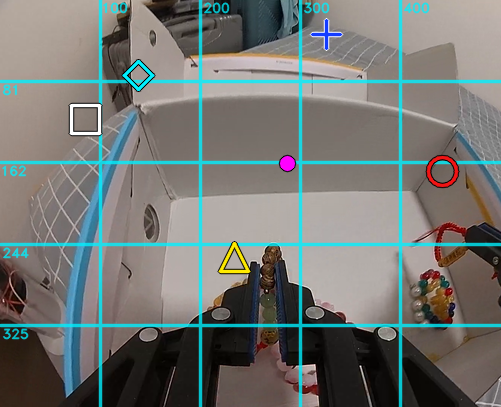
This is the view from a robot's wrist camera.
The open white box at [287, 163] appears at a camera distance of 9.0 inches.
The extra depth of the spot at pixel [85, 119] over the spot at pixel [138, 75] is 18.0 inches.
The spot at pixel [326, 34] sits 31.7 inches from the camera.
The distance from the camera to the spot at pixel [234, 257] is 8.5 inches.
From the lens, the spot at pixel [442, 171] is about 8.4 inches away.
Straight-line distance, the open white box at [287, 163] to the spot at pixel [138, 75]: 6.5 inches.
